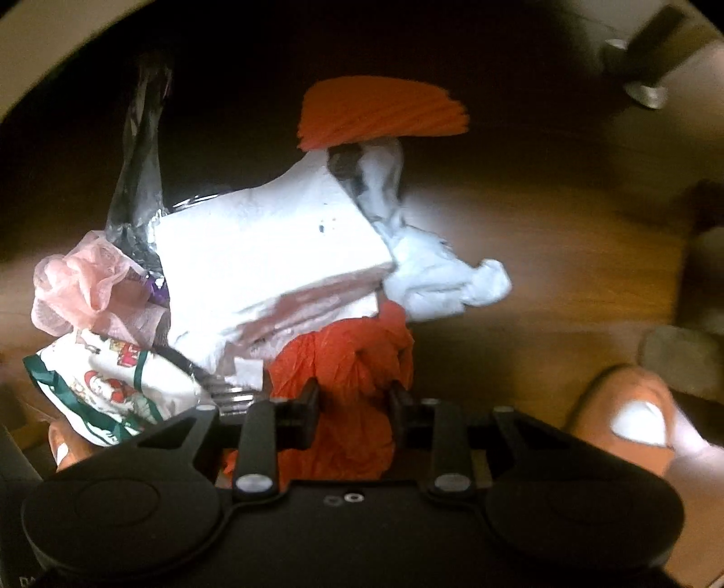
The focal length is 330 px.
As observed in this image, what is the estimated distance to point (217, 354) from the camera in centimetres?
17.4

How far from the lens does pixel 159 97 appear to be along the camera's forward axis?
181mm

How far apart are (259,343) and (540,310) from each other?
0.630 feet

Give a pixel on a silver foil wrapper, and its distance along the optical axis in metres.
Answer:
(140, 149), 0.187 metres

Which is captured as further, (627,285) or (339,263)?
(627,285)

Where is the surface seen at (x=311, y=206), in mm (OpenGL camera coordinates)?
(-23, 56, -177)

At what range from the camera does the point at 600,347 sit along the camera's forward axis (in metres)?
0.214

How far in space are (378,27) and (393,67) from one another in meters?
0.042

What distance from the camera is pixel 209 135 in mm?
210

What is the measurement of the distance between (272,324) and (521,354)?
0.573 ft

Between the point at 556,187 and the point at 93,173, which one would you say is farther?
the point at 93,173

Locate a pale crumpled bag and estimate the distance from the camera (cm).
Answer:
(444, 281), 19.6 cm

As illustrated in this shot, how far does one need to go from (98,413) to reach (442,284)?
29.3 cm

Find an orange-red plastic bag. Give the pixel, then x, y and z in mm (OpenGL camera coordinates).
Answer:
(348,362), at (-2, -21, -132)

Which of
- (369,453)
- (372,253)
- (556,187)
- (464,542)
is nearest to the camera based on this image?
(464,542)

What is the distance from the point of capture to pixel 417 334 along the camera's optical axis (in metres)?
0.232

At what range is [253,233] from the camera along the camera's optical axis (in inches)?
7.22

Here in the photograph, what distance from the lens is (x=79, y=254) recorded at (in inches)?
7.69

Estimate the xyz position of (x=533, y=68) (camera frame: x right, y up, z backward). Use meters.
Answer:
(0.141, 0.189, -0.186)

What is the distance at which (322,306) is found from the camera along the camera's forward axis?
19.3 cm
